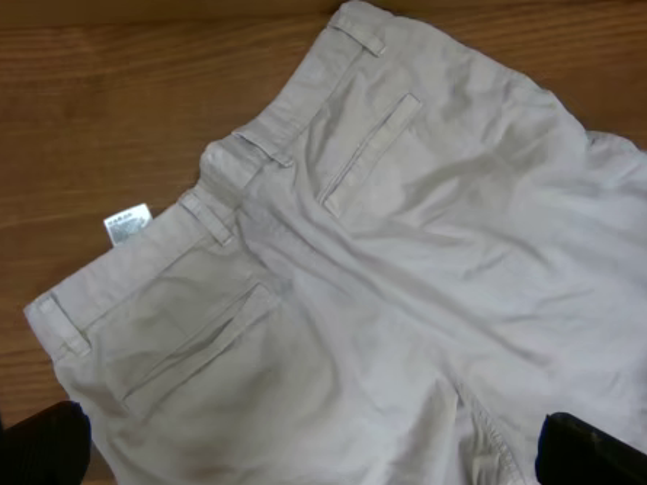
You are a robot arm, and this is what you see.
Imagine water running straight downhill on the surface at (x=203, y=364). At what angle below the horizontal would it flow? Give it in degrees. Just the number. 0
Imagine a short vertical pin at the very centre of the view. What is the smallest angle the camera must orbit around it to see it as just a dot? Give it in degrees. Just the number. 10
